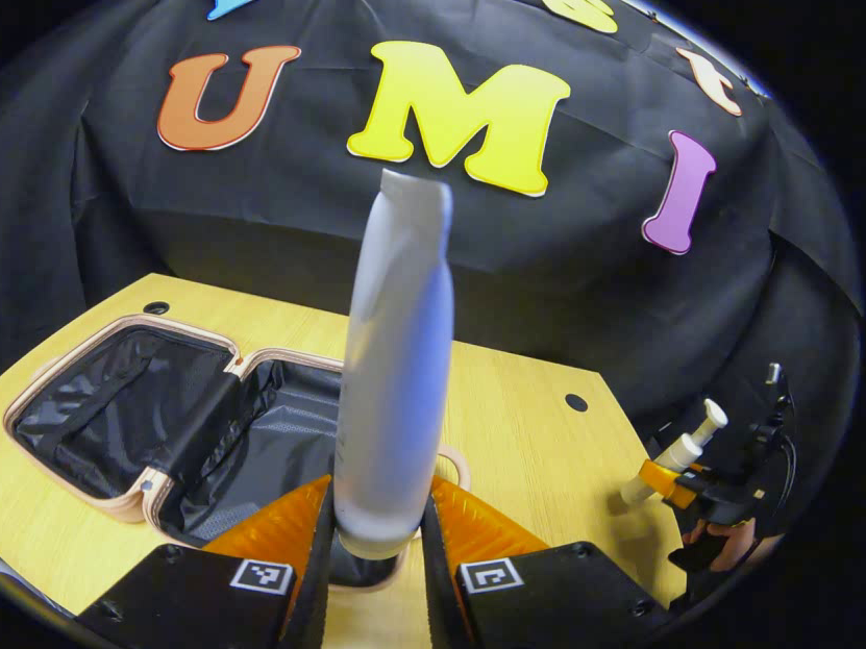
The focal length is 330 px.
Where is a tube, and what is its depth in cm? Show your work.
Pixel: (394, 365)
Edges: (344, 361), (448, 373)
Size in pixels = √((448 − 344)² + (373 − 361)²) = 105 px
Actual size ≈ 2.9 cm
Distance = focal length × actual size ÷ size in pixels = 330 × 2.9 ÷ 105 = 9.1 cm
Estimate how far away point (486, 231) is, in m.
0.512
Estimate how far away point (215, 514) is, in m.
0.241
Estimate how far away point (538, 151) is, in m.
0.422
